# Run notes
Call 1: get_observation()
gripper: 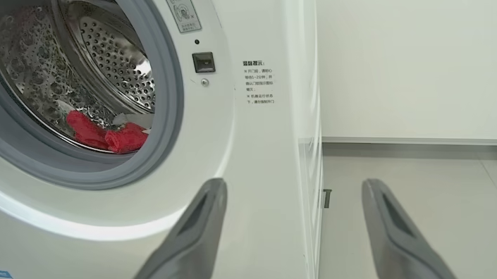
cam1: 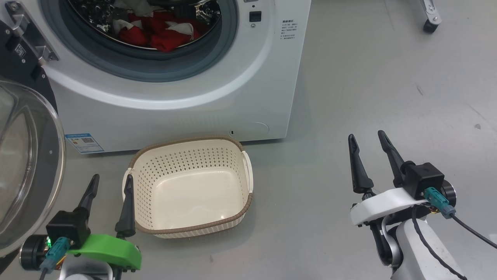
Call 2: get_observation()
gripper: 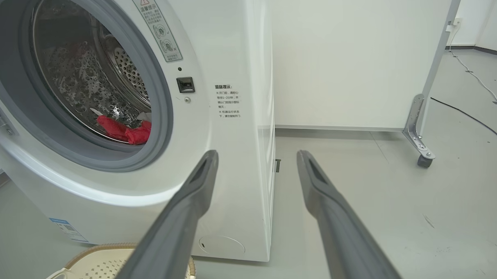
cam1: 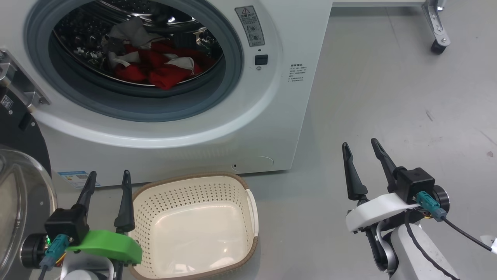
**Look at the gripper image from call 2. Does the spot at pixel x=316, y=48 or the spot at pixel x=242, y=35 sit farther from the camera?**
the spot at pixel x=316, y=48

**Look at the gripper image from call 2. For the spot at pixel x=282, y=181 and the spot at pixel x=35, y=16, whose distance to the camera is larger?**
the spot at pixel x=282, y=181

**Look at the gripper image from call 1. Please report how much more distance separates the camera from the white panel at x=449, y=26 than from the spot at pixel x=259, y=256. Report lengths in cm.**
around 30.5 cm

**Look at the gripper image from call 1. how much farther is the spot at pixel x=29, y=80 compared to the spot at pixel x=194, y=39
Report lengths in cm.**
around 28.7 cm

